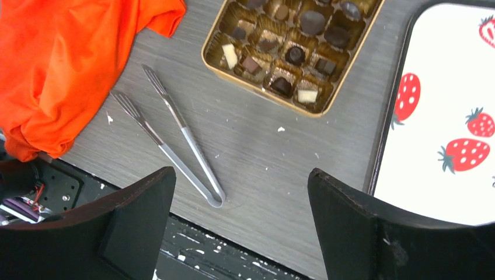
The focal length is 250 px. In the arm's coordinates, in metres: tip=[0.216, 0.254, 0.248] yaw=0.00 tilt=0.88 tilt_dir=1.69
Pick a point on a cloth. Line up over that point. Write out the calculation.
Cloth: pixel (52, 70)
Going straight down, the gripper lands at: (264, 154)
Gap right in the picture: about -0.299 m
Gap up in the picture: about 0.123 m
Picture right, in the arm's axes = (cos(yaw), sin(yaw)) = (cos(0.00), sin(0.00)) = (1.000, 0.000)
Picture up, in the arm's axes = (-sin(yaw), cos(yaw)) = (0.000, 1.000)
Move = gap right * picture right + gap up * picture up = -0.299 * (1.000, 0.000) + 0.123 * (0.000, 1.000) = (-0.299, 0.123) m
New position = tip + move = (0.216, 0.254) + (-0.299, 0.123) = (-0.083, 0.377) m
Distance to move = sqrt((-0.299)^2 + 0.123^2) = 0.323 m
Lined up to begin with (within 0.02 m)? 0.323 >= 0.02, so no
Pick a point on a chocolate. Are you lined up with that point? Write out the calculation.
Chocolate: pixel (296, 55)
Going straight down, the gripper lands at: (264, 154)
Gap right in the picture: about 0.047 m
Gap up in the picture: about 0.137 m
Picture right, in the arm's axes = (cos(yaw), sin(yaw)) = (cos(0.00), sin(0.00)) = (1.000, 0.000)
Picture up, in the arm's axes = (-sin(yaw), cos(yaw)) = (0.000, 1.000)
Move = gap right * picture right + gap up * picture up = 0.047 * (1.000, 0.000) + 0.137 * (0.000, 1.000) = (0.047, 0.137) m
New position = tip + move = (0.216, 0.254) + (0.047, 0.137) = (0.263, 0.391) m
Distance to move = sqrt(0.047^2 + 0.137^2) = 0.145 m
Lined up (within 0.02 m)? 0.145 >= 0.02, so no
